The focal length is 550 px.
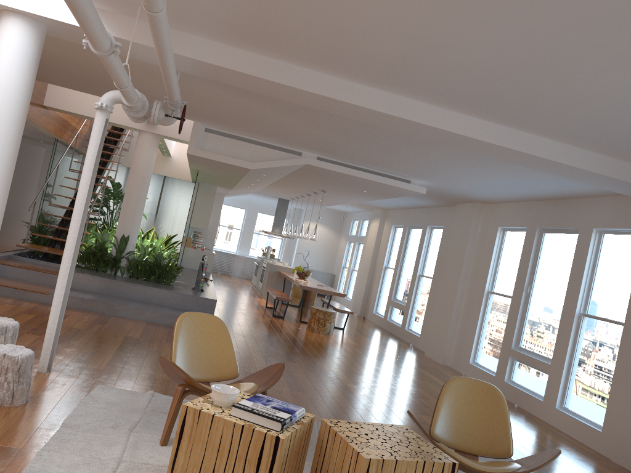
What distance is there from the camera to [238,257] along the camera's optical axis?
17301 millimetres

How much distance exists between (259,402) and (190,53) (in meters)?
2.72

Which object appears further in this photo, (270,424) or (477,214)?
(477,214)

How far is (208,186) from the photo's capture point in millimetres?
12059

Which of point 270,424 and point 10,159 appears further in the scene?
point 10,159

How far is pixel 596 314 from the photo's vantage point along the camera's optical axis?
6174mm

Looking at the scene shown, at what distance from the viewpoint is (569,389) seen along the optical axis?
6271 mm

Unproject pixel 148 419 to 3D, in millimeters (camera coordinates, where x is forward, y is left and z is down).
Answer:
(3764, 1152, 1259)

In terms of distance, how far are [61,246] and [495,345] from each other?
6.77m

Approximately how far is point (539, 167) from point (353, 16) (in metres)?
2.82

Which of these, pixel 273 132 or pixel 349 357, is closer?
pixel 273 132

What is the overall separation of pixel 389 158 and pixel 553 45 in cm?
383

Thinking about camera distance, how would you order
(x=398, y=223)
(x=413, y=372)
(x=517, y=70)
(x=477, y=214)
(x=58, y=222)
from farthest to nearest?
(x=398, y=223) > (x=58, y=222) > (x=477, y=214) > (x=413, y=372) > (x=517, y=70)

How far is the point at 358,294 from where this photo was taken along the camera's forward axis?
13.9 m

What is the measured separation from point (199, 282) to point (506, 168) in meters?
4.83

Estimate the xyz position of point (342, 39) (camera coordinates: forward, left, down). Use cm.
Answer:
(362, -18, -130)

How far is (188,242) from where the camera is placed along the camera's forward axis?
1242 centimetres

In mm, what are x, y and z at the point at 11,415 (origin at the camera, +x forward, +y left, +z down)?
(3360, 1870, 1101)

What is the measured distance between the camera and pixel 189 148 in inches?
286

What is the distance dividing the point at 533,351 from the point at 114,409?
17.4 feet

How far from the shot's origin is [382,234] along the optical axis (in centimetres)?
1351

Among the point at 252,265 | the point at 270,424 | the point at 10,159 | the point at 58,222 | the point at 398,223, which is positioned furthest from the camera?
the point at 252,265

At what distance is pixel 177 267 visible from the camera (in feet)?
28.8
